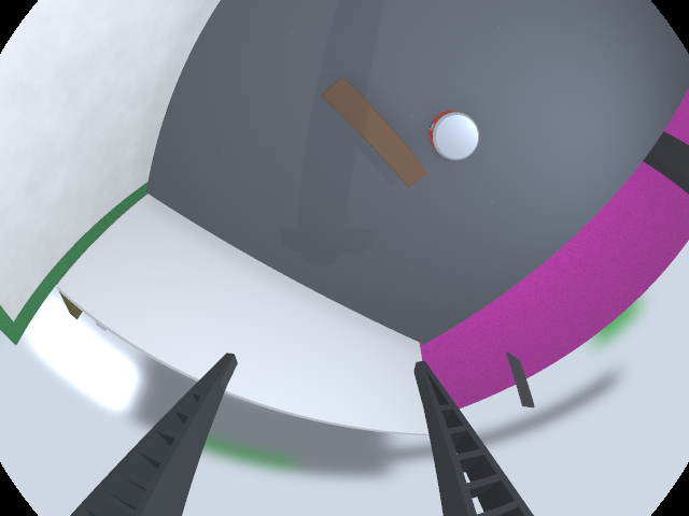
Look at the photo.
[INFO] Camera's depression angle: 50°
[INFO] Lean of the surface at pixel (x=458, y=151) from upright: 90°
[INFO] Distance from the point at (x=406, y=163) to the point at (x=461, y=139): 14.8 centimeters
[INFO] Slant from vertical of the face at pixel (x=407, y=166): 90°
